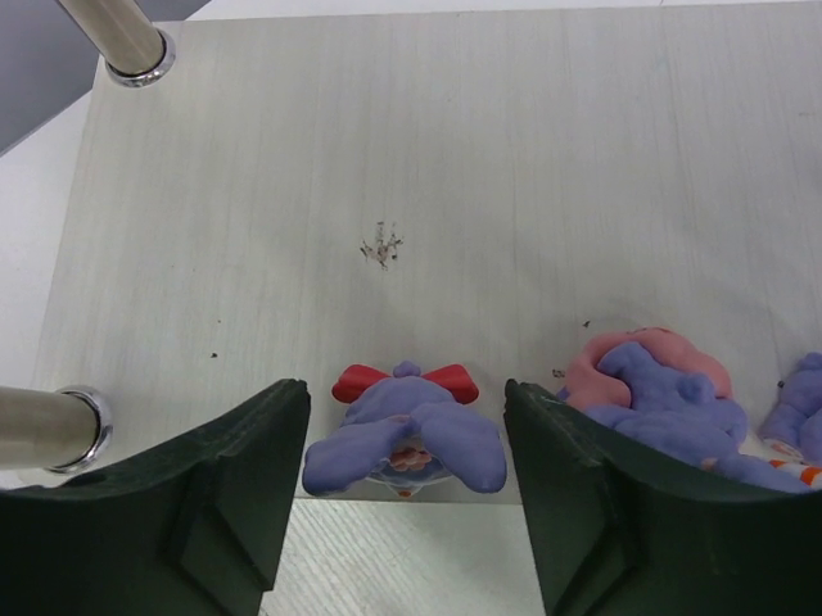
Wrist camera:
Cutting a taut straight cable from the camera to each object, which object, the purple bunny near (x=409, y=435) or the red bow near (x=357, y=377), gets the shorter cable?

the purple bunny

Suppose scene points in front of the lens get negative z values. Which object's z is the maximum of the two, the purple bunny near (x=409, y=435) or the red bow near (x=357, y=377)?

the purple bunny

